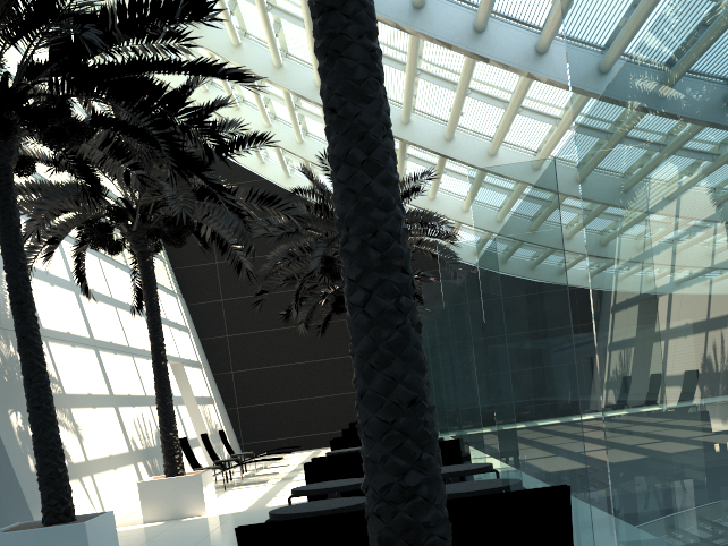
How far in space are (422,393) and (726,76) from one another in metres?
1.37

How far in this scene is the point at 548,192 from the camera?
6.06 m

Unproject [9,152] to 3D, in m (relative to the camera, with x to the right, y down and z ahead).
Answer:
(-3.30, -1.09, 9.66)

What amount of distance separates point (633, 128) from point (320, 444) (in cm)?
3111

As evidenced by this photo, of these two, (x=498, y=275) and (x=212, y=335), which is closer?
(x=498, y=275)

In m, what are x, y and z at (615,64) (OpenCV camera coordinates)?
(0.75, -0.60, 3.22)

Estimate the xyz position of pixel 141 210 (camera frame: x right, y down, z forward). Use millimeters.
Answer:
(-3344, -911, 15420)

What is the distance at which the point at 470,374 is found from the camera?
28.7 feet

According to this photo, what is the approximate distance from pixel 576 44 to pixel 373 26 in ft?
2.84

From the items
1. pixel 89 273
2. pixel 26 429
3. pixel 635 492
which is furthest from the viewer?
pixel 89 273

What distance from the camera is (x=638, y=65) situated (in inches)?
127

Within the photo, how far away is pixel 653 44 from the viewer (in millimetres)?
3227

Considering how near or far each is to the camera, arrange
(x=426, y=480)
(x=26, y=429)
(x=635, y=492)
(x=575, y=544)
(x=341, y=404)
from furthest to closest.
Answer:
(x=341, y=404)
(x=26, y=429)
(x=575, y=544)
(x=426, y=480)
(x=635, y=492)

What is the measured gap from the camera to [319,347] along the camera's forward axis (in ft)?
112

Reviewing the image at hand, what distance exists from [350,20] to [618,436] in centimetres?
175

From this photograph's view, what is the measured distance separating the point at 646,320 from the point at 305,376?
31.1 meters

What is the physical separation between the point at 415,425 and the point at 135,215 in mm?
12482

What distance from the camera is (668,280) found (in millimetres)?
3140

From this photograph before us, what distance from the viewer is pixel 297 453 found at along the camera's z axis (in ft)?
105

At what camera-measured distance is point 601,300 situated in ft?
10.3

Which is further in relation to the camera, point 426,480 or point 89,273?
point 89,273

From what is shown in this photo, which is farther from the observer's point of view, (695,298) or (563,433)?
(563,433)

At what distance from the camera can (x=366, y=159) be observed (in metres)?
3.71
